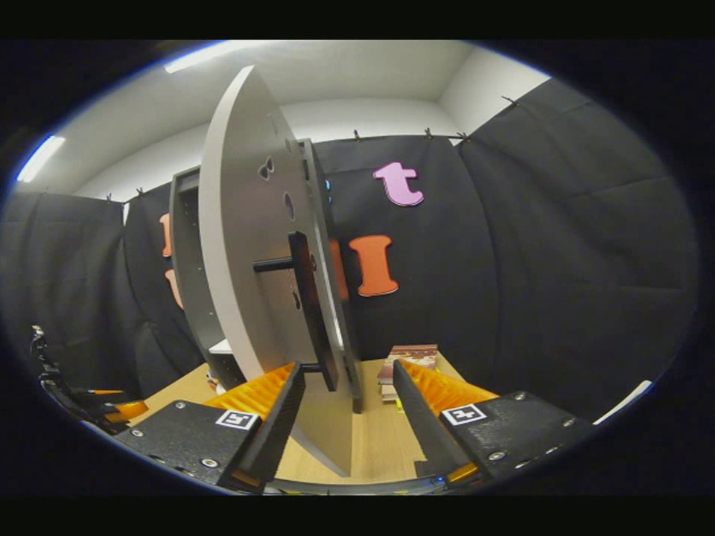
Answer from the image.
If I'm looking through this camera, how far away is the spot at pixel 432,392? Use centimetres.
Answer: About 9.2 cm from the camera.
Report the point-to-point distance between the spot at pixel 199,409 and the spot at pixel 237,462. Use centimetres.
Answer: Around 3.1 cm.
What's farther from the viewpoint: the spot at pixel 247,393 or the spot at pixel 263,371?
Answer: That would be the spot at pixel 263,371.
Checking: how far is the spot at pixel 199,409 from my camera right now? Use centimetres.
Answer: The spot at pixel 199,409 sits about 5.9 cm away.
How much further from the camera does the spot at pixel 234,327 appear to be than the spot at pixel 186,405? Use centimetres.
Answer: by 4.2 cm
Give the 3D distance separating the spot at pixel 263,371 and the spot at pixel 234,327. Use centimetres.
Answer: 3.0 cm
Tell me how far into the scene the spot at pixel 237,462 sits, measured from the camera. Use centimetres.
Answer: 4.0 cm from the camera.
